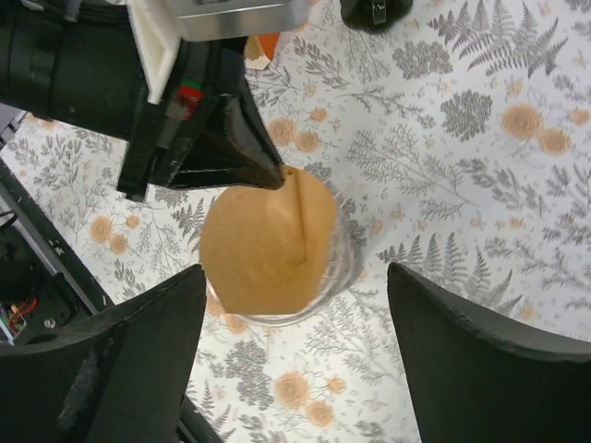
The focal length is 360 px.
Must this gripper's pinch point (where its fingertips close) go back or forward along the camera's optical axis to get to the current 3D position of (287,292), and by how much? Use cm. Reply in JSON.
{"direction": "forward", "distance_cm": 10.3}

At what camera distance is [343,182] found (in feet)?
1.483

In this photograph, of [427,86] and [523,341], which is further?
[427,86]

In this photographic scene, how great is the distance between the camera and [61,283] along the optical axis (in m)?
0.536

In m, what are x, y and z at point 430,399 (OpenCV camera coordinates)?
(0.036, 0.048, 0.099)

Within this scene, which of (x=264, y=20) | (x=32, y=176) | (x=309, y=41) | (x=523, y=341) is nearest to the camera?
(x=523, y=341)

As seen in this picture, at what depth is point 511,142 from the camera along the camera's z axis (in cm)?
41.0

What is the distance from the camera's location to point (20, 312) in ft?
1.776

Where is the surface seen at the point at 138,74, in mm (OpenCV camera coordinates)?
(-66, -62, 147)

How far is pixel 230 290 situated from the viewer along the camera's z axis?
0.244 m

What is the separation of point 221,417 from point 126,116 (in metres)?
0.411

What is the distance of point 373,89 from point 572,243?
285 millimetres

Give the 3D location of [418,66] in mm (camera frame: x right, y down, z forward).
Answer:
(150, -198, 449)

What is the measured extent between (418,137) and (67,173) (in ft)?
1.728

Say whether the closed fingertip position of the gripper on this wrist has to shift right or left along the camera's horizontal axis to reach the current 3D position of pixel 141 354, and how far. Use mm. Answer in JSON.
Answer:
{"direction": "left", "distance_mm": 36}

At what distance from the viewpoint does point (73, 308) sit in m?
0.521

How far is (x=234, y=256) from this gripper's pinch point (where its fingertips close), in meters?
0.117

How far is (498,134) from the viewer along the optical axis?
41.5 centimetres

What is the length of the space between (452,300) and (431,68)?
42.5cm

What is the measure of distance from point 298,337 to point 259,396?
88 mm

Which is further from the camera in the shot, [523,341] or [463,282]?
[463,282]

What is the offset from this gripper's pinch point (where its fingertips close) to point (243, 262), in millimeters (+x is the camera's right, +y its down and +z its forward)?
(-38, 7, 112)

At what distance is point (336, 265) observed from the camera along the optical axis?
23.6 cm

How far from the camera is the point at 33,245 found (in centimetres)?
56.1

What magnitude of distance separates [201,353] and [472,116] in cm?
44.5

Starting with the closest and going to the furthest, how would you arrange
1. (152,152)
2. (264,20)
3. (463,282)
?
(264,20) < (152,152) < (463,282)

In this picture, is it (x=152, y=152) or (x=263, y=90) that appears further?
(x=263, y=90)
